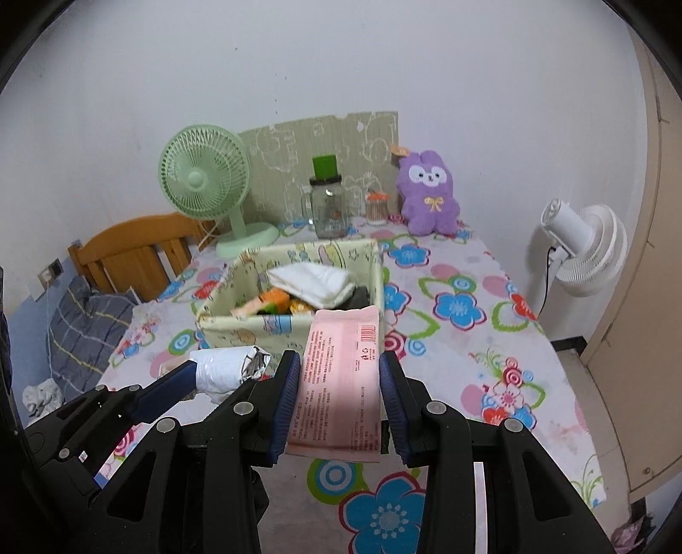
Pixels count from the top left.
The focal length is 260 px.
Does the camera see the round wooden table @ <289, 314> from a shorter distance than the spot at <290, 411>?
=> Not found.
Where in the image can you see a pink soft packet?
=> <341, 383>
